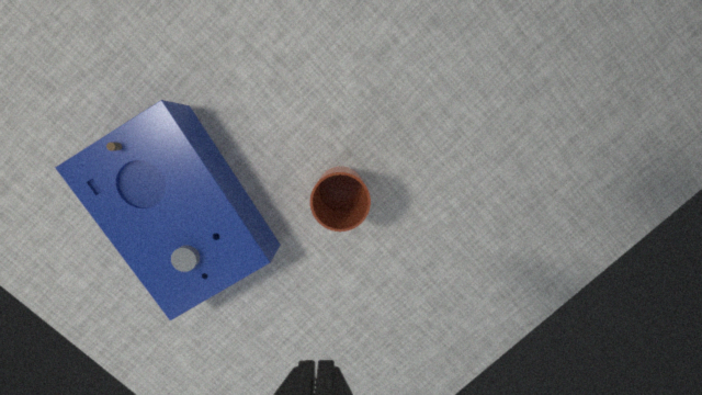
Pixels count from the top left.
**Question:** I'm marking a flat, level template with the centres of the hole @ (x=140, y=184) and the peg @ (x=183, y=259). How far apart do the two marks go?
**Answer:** approximately 0.069 m

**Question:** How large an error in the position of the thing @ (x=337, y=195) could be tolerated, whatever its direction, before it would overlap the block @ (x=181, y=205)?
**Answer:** approximately 0.056 m

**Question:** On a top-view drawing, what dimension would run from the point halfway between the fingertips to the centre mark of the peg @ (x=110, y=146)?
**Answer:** approximately 0.181 m

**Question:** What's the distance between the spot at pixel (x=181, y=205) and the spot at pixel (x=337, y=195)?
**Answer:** approximately 0.134 m

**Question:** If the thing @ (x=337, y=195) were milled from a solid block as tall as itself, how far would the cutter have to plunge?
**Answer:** approximately 0.063 m

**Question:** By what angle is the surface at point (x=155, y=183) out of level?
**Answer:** approximately 0 degrees

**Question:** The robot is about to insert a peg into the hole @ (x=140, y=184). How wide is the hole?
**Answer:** approximately 0.039 m

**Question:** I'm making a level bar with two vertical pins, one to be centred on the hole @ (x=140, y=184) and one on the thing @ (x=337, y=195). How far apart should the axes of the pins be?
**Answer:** approximately 0.161 m

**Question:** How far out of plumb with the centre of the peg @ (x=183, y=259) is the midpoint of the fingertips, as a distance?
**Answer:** approximately 0.125 m

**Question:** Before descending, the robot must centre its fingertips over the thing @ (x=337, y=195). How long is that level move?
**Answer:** approximately 0.024 m

